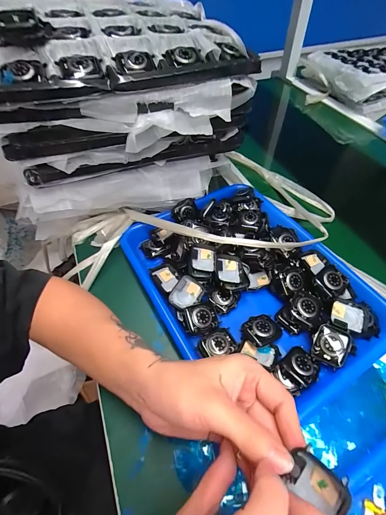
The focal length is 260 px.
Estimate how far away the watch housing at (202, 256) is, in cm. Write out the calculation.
Endpoints: (201, 244), (201, 271)
Real size ~ 3.8 cm
Apparent size = 271 - 244 = 27 px
Distance from the camera = focal length * real size / apparent size = 260 * 3.8 / 27 = 36.6 cm
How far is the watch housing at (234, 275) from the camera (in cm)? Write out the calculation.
Endpoints: (232, 255), (232, 291)
Real size ~ 4.8 cm
Apparent size = 291 - 255 = 36 px
Distance from the camera = focal length * real size / apparent size = 260 * 4.8 / 36 = 34.7 cm
